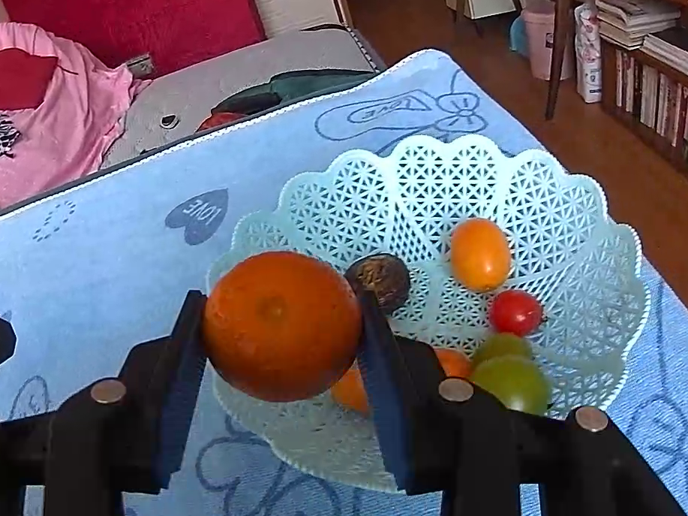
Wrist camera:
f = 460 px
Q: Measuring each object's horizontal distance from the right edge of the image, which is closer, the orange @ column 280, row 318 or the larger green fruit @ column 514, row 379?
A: the larger green fruit
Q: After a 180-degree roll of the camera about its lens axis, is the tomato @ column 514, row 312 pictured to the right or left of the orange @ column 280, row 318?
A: left
